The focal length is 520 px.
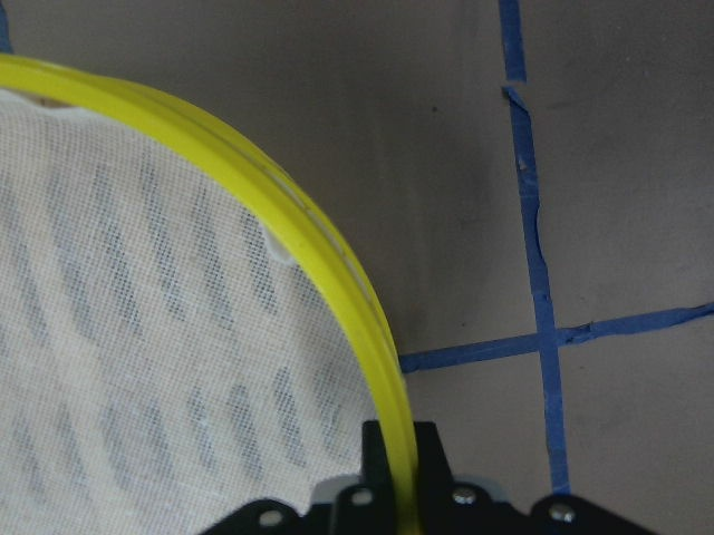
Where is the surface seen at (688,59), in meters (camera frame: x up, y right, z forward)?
(0.105, 0.166, 0.260)

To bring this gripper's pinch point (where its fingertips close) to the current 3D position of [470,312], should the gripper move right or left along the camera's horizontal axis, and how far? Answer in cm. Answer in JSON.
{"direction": "right", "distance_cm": 4.6}

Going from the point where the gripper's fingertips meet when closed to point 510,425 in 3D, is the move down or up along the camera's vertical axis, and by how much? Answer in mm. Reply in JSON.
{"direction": "down", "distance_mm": 27}

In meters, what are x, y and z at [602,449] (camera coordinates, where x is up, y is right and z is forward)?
(-0.100, 0.133, 0.284)

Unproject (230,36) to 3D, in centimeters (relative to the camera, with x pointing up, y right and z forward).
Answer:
(11.0, -6.1, 24.6)

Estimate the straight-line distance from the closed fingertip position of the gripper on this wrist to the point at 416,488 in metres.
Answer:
0.03

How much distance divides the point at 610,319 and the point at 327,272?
224mm

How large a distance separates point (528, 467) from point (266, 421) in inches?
7.12

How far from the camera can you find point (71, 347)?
6.28 inches

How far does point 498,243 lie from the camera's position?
0.873 ft

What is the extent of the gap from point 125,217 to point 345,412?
8.7 centimetres

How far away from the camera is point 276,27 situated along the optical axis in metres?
0.25

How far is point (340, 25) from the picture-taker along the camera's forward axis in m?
0.25

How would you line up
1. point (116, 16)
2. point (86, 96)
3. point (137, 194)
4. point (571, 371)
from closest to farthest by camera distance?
point (86, 96) → point (137, 194) → point (116, 16) → point (571, 371)

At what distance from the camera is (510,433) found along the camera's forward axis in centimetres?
27.9

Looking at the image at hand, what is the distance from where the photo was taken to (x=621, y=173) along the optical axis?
0.27m

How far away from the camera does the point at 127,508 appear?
0.548 ft

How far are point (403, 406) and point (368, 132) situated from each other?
16.5cm

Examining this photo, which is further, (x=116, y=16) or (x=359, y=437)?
(x=116, y=16)

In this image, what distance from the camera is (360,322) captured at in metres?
0.11

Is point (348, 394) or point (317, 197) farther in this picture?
point (317, 197)

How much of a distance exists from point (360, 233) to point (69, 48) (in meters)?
0.16

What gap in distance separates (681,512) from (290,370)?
0.870 feet

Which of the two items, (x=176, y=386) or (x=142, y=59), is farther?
(x=142, y=59)

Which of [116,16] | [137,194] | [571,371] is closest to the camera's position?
[137,194]

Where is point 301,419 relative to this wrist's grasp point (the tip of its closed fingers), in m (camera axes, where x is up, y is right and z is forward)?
(0.010, -0.030, 0.001)

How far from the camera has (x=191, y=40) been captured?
24.5 cm
